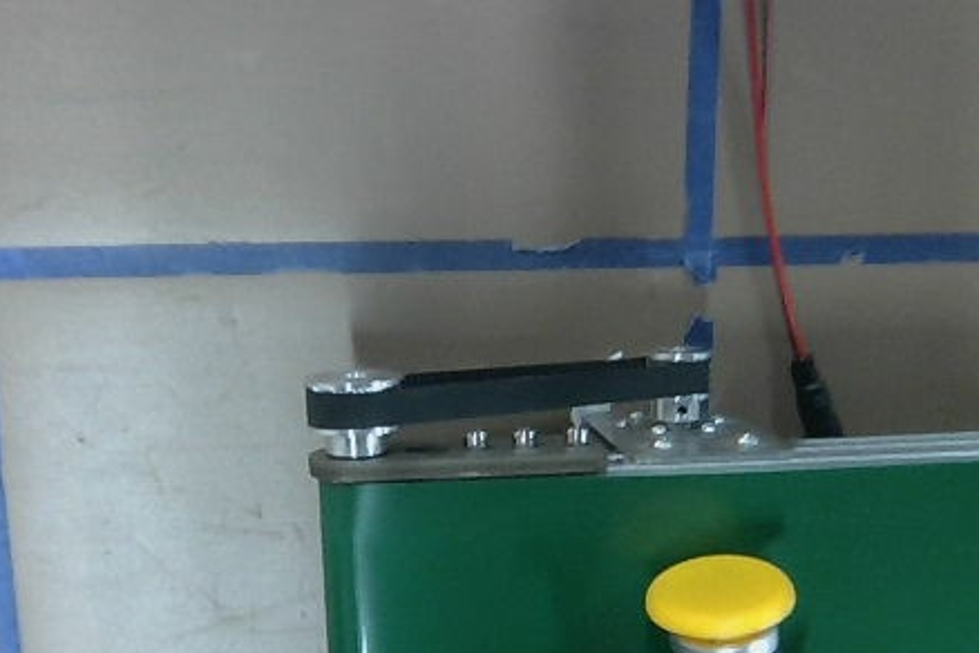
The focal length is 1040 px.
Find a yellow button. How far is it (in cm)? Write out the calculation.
Location: (707, 598)
Edge pixels: (647, 599), (794, 599)
Size in the image = 794 - 647 = 147 px
True size ≈ 3.9 cm
Depth = focal length · true size / size in the image = 1040 · 3.9 / 147 = 27.6 cm
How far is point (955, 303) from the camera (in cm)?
35.5
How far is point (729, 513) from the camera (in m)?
0.29
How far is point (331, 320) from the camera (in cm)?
34.1
